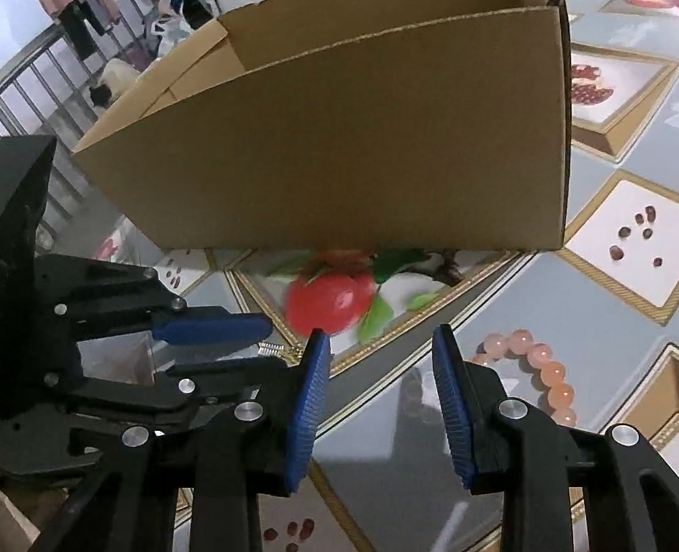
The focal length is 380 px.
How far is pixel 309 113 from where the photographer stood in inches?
4.85

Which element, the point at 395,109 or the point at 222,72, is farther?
the point at 222,72

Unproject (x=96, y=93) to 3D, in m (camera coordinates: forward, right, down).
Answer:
(1.496, -1.309, -0.902)

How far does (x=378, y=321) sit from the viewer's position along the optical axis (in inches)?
6.78

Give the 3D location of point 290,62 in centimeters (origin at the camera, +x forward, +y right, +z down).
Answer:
(10.5, -1.7, -6.7)

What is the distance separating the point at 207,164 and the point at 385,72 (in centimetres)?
10.3

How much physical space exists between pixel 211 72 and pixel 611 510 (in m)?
0.412

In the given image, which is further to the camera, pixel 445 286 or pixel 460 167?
pixel 445 286

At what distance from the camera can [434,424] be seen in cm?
13.6

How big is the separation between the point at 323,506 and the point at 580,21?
0.426 metres

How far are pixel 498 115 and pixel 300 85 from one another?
0.066m

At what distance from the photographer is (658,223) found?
0.125 m

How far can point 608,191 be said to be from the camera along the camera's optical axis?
5.90 inches

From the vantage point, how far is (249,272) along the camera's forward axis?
229mm

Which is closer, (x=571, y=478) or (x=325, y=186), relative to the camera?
(x=571, y=478)

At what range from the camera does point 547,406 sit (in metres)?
0.118

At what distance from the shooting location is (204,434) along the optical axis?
0.073 meters

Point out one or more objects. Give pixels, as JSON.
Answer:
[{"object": "whole pink bead bracelet", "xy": [541, 376]}]
